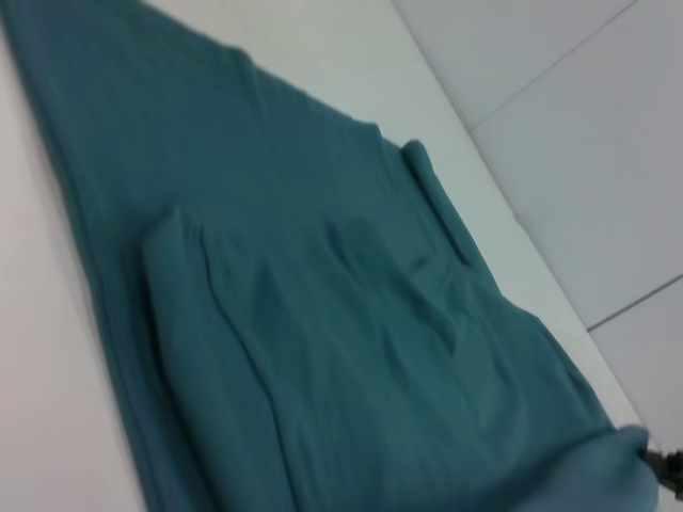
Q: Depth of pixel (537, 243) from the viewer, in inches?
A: 38.7
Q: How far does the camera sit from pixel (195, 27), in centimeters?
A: 44.1
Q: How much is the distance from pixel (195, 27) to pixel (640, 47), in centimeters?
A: 76.5
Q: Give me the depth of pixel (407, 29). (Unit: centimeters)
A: 120.5
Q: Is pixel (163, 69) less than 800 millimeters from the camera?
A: yes
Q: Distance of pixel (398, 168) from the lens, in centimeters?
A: 63.1
